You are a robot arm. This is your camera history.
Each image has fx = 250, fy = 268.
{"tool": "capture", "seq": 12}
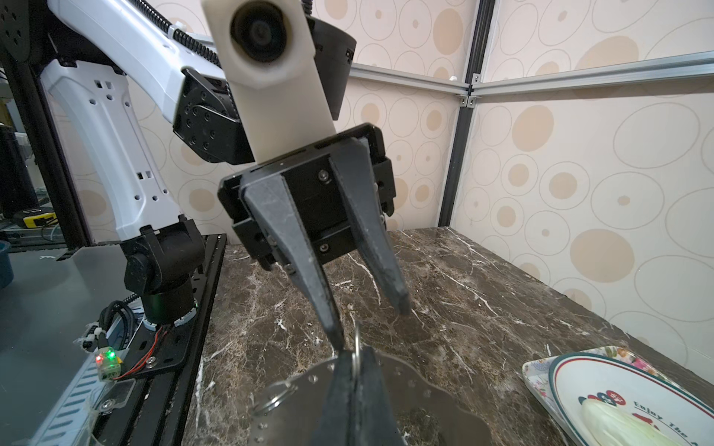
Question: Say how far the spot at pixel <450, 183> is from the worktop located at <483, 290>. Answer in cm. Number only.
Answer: 42.6

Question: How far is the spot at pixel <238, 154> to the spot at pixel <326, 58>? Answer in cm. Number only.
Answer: 10.3

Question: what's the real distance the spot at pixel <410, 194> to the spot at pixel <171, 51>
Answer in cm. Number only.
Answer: 72.0

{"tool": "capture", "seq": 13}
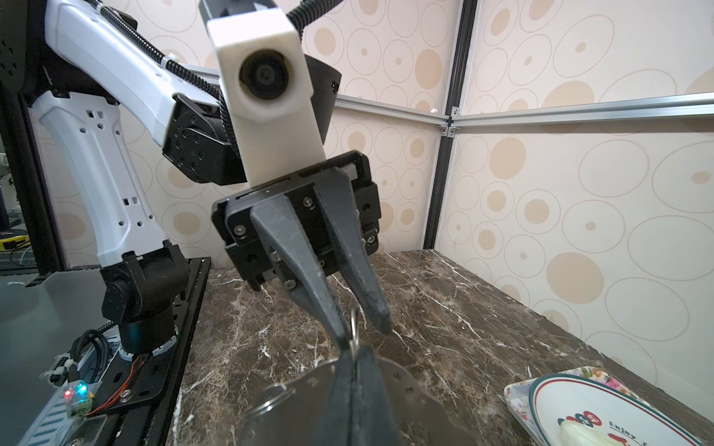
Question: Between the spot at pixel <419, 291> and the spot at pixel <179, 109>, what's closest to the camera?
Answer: spot at pixel <179, 109>

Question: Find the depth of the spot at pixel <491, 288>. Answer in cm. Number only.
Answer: 66.6

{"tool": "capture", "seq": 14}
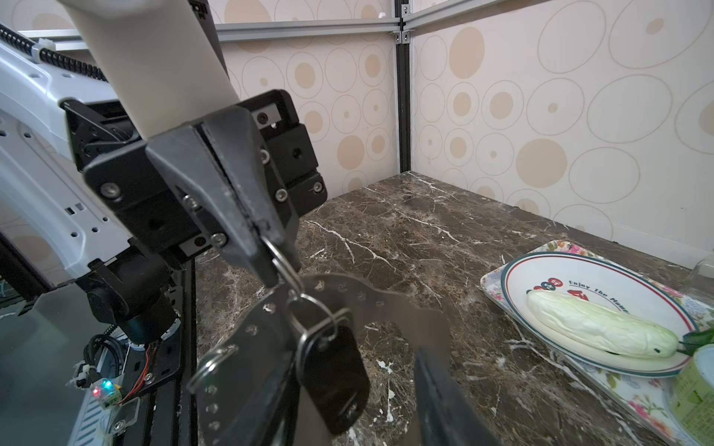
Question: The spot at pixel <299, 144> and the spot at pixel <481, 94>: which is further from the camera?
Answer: spot at pixel <481, 94>

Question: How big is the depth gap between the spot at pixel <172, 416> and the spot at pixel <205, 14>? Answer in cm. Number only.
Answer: 14.0

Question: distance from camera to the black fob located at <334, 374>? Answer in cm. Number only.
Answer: 7.8

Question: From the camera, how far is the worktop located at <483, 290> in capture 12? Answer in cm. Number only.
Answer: 53.7

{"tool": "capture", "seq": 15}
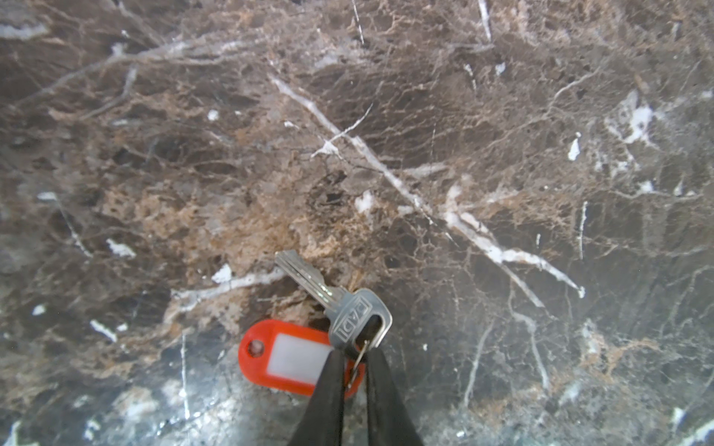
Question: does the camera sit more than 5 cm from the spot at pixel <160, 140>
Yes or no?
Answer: yes

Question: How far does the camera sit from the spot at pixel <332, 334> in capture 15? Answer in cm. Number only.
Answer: 9.4

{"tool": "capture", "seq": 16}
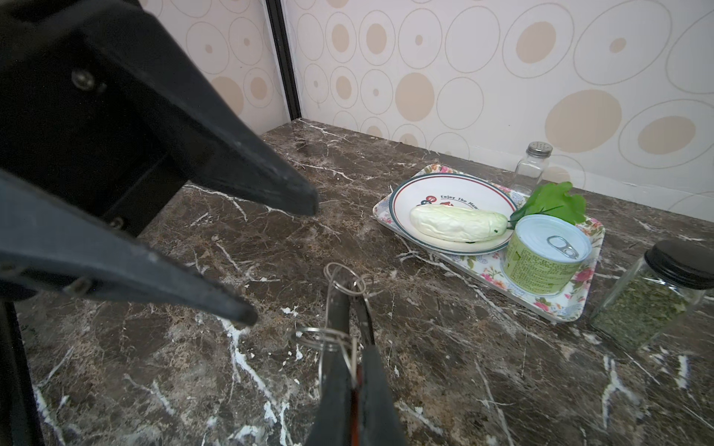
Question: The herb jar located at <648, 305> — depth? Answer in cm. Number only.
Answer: 22.8

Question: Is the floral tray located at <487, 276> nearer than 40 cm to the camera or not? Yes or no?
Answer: yes

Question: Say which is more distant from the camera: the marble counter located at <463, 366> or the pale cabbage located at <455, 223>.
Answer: pale cabbage

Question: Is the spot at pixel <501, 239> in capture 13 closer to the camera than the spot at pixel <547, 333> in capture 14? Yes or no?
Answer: no

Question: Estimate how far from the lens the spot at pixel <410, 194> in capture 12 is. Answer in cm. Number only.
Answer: 85.1

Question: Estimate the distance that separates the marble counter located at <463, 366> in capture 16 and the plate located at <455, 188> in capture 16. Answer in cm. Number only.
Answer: 29.1

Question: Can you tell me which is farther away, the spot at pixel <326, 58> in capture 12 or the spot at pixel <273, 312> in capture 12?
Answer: spot at pixel <273, 312> in capture 12

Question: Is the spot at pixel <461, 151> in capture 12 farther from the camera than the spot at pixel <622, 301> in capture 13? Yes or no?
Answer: yes

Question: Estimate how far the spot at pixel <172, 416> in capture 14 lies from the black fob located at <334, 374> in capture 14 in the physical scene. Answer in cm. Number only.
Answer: 35.5

